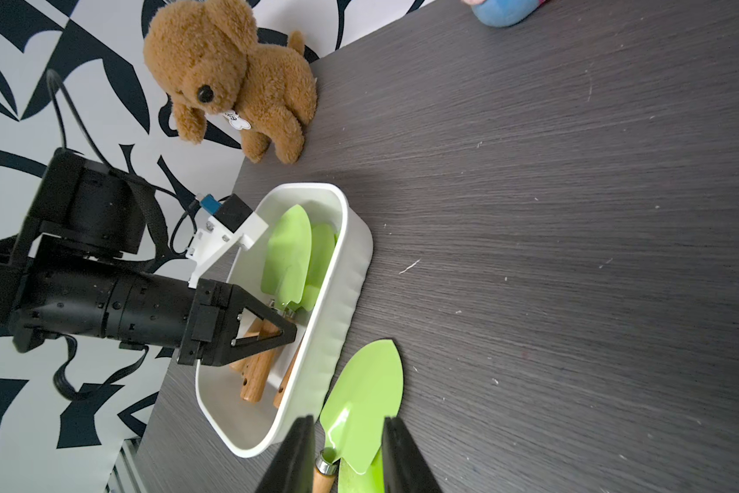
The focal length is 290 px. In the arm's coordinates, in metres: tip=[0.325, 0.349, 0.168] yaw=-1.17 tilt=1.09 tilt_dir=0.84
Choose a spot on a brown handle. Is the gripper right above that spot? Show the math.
Brown handle: at (323, 482)
Going straight down, the gripper lands at: (495, 427)
Error right in the image ≈ -0.137 m
Error up in the image ≈ -0.039 m
Image right, in the arm's axes = (cos(yaw), sin(yaw)) = (cos(-1.17), sin(-1.17)) = (0.390, -0.921)
Image up, in the arm's axes = (-sin(yaw), cos(yaw)) = (0.921, 0.390)
Move = error right × image right + error up × image up = -0.137 × (0.390, -0.921) + (-0.039) × (0.921, 0.390) = (-0.089, 0.111) m
Goal = tip + move = (0.325, 0.349) + (-0.089, 0.111) = (0.236, 0.460) m
Distance to move = √((-0.089)² + 0.111²) = 0.142 m
Lined up (within 0.02 m)? 0.142 ≥ 0.02, so no
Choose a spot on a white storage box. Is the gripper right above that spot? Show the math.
White storage box: at (250, 425)
Going straight down, the gripper lands at: (495, 427)
Error right in the image ≈ -0.218 m
Error up in the image ≈ -0.001 m
Image right, in the arm's axes = (cos(yaw), sin(yaw)) = (cos(-1.17), sin(-1.17)) = (0.390, -0.921)
Image up, in the arm's axes = (-sin(yaw), cos(yaw)) = (0.921, 0.390)
Move = error right × image right + error up × image up = -0.218 × (0.390, -0.921) + (-0.001) × (0.921, 0.390) = (-0.086, 0.200) m
Goal = tip + move = (0.325, 0.349) + (-0.086, 0.200) = (0.239, 0.549) m
Distance to move = √((-0.086)² + 0.200²) = 0.218 m
Lined up (within 0.02 m)? 0.218 ≥ 0.02, so no
